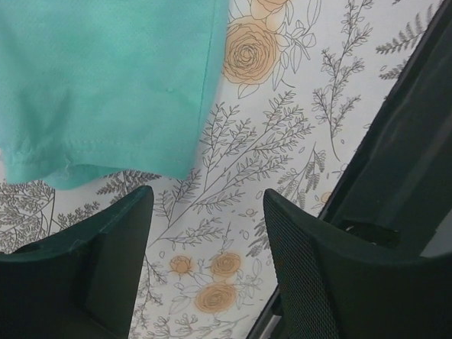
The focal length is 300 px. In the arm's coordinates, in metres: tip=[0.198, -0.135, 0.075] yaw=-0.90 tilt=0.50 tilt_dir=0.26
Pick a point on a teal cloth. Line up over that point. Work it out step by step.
Teal cloth: pixel (96, 66)
Going straight down, the gripper lands at: (190, 155)
Error right in the image ≈ -0.051 m
Error up in the image ≈ 0.057 m
Image right, in the arm's axes = (cos(yaw), sin(yaw)) = (cos(-0.90), sin(-0.90)) = (0.622, -0.783)
Image up, in the arm's axes = (-sin(yaw), cos(yaw)) = (0.783, 0.622)
Move = error right × image right + error up × image up = -0.051 × (0.622, -0.783) + 0.057 × (0.783, 0.622) = (0.013, 0.075) m
Target = tip + move = (0.198, -0.135) + (0.013, 0.075) = (0.211, -0.060) m
Distance to move = √(0.013² + 0.075²) = 0.076 m
Lined up before moving (within 0.02 m)? 0.076 ≥ 0.02, so no
